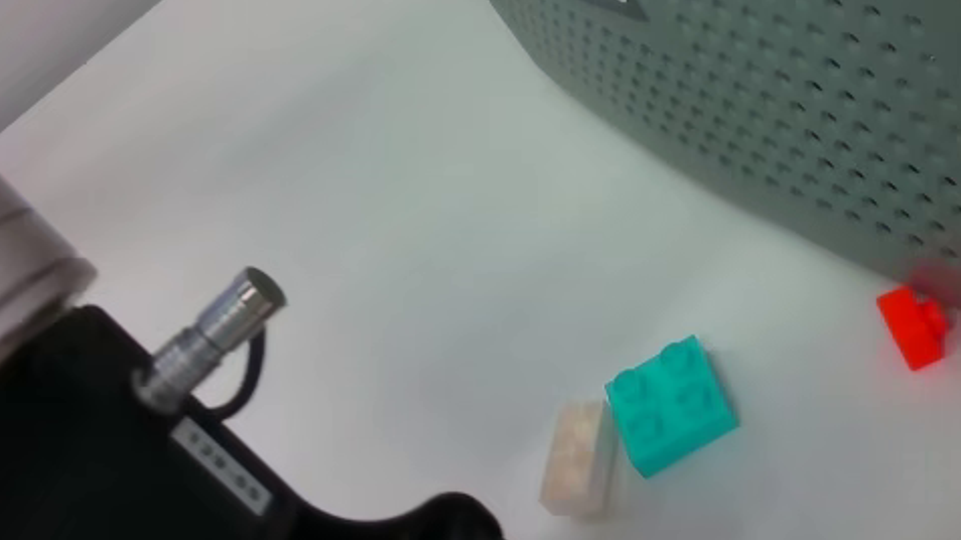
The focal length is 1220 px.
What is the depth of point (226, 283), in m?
0.522
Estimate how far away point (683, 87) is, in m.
0.339
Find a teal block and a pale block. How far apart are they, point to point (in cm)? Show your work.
Teal block: pixel (673, 406), depth ≈ 34.7 cm
Pale block: pixel (579, 456), depth ≈ 35.4 cm
Difference across the image ≈ 3.1 cm
Depth difference = 35.4 − 34.7 = 0.7 cm
Total distance = √(difference across the image² + depth difference²) = √(3.1² + 0.7²) = 3.2 cm
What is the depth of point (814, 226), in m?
0.345
